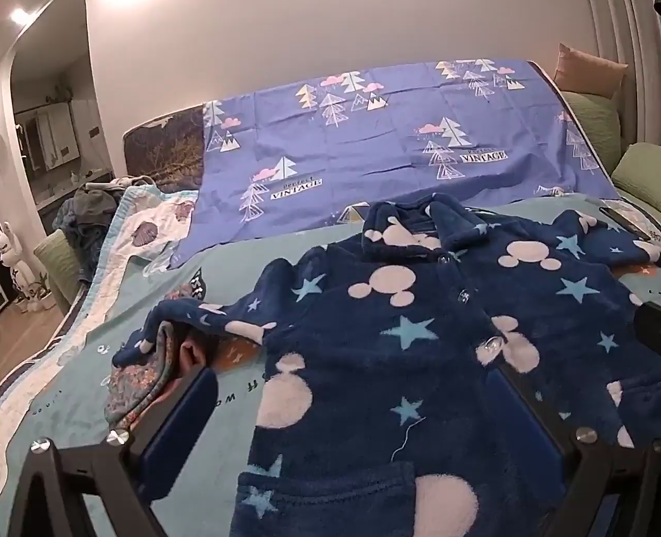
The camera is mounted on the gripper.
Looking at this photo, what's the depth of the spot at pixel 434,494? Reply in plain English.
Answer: The distance between the lens and the spot at pixel 434,494 is 0.150 m.
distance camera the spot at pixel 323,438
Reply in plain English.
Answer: The distance from the camera to the spot at pixel 323,438 is 0.207 m.
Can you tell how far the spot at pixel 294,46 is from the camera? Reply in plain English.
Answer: The range from the camera to the spot at pixel 294,46 is 1.120 m.
